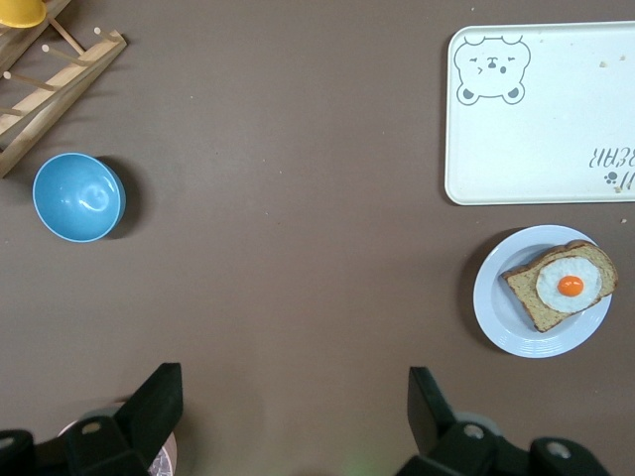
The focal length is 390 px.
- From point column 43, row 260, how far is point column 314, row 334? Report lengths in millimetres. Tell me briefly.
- The estimated distance from point column 314, row 334 to point column 43, row 260 is 477 mm.
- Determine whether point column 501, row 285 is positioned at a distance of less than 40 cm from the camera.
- Nope.
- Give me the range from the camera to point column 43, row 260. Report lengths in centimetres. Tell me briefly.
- The distance between the lens and point column 43, row 260 is 64.7 cm.
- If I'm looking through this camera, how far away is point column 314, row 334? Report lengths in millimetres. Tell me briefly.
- Looking through the camera, point column 314, row 334 is about 660 mm away.
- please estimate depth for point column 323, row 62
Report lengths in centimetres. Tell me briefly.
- The estimated depth of point column 323, row 62 from the camera is 59.0 cm.
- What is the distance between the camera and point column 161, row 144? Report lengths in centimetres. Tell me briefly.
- From where the picture was taken, point column 161, row 144 is about 61.3 cm away.
